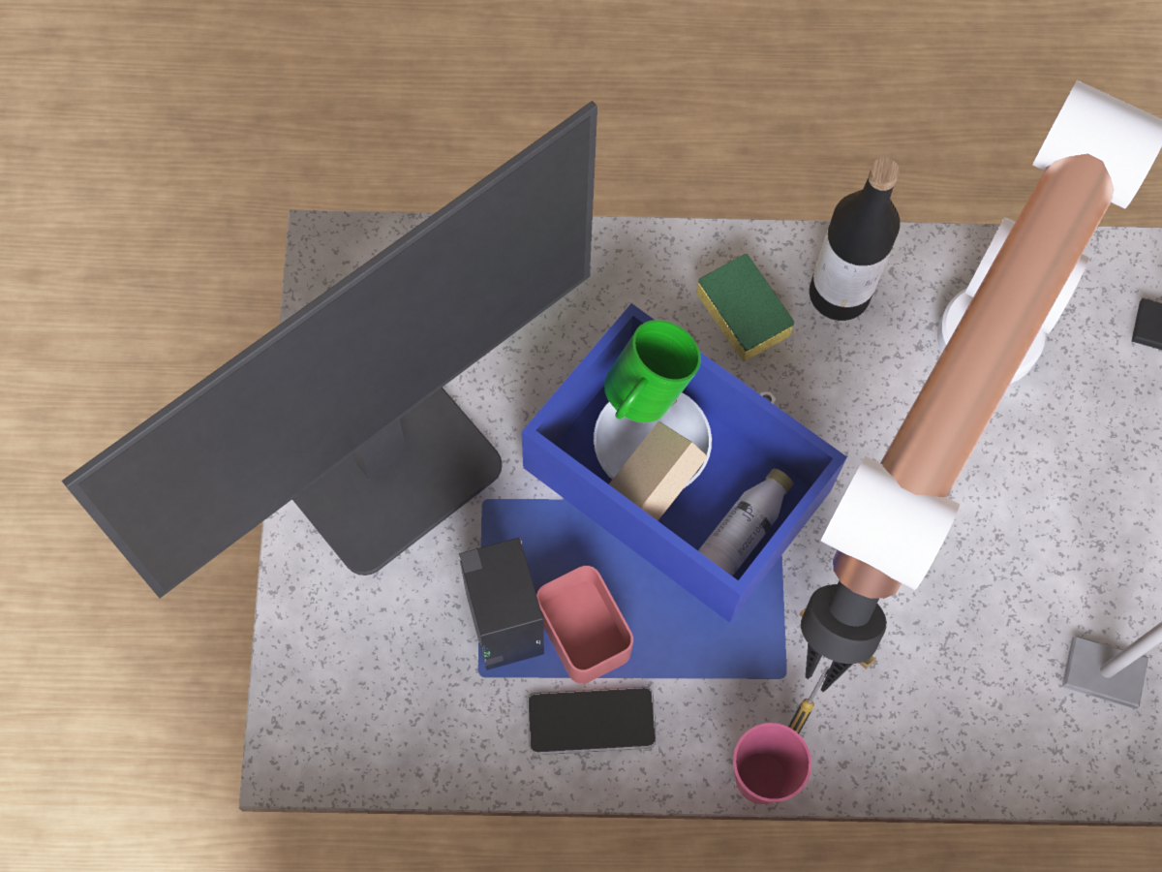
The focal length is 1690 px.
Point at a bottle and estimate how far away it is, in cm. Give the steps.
Location: (747, 522)
Edge pixels: (715, 563), (784, 474)
Apparent span = sqrt((784 - 715)^2 + (563 - 474)^2) = 113 px
Real span: about 13.5 cm
Distance = focal length * real span / apparent span = 1690 * 13.5 / 113 = 201.9 cm
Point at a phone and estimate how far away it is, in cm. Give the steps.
Location: (591, 720)
Edge pixels: (528, 724), (655, 717)
Apparent span = sqrt((655 - 528)^2 + (724 - 717)^2) = 127 px
Real span: about 14.0 cm
Distance = focal length * real span / apparent span = 1690 * 14.0 / 127 = 186.3 cm
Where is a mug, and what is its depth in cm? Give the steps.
Location: (644, 386)
Edge pixels: (621, 354), (680, 393)
Apparent span = sqrt((680 - 621)^2 + (393 - 354)^2) = 71 px
Real span: about 7.7 cm
Distance = focal length * real span / apparent span = 1690 * 7.7 / 71 = 183.3 cm
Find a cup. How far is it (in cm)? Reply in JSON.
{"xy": [771, 763], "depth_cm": 186.4}
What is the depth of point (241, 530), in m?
1.783
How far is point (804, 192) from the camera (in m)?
2.856
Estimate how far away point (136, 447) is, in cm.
146.5
